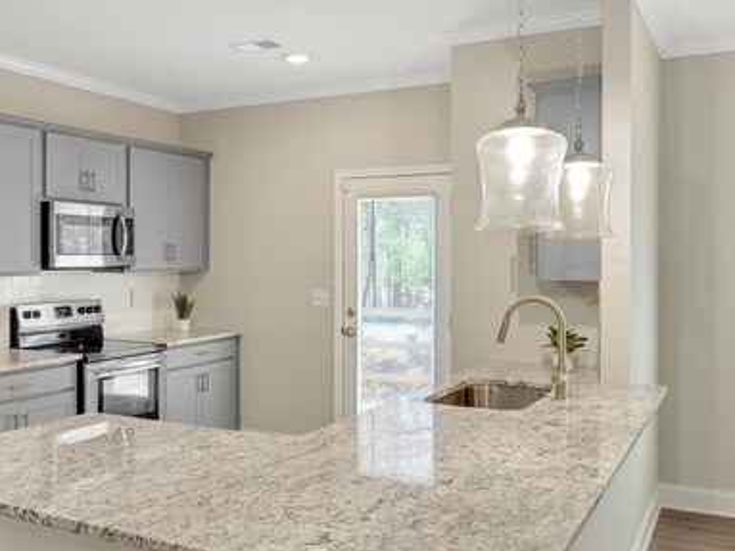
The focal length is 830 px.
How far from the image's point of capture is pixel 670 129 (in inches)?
193

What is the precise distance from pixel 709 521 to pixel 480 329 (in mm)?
1611

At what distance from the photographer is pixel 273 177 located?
5945mm

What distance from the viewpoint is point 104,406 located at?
469 centimetres

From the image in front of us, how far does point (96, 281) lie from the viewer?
5443mm

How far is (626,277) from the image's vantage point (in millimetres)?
3751

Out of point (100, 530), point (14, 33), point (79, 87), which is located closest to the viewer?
point (100, 530)

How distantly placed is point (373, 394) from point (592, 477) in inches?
143

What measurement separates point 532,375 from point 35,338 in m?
2.90

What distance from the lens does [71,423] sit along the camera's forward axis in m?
2.44

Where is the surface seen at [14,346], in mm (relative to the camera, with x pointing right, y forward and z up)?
(-2100, 4734, -425)

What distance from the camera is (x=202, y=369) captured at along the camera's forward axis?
563 cm

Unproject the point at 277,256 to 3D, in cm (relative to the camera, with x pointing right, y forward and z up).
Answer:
(-66, 594, 14)

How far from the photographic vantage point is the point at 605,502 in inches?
113

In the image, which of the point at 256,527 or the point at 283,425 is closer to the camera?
the point at 256,527

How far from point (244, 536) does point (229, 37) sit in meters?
3.52

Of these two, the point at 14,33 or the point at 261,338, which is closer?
the point at 14,33

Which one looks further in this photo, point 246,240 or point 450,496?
point 246,240

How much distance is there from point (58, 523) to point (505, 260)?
3261 millimetres

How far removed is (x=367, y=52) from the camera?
4.90 metres

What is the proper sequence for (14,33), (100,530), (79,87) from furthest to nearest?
(79,87) > (14,33) > (100,530)

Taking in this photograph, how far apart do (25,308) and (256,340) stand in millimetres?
1775

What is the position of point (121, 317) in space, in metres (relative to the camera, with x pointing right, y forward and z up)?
(-1.73, 5.68, -0.30)
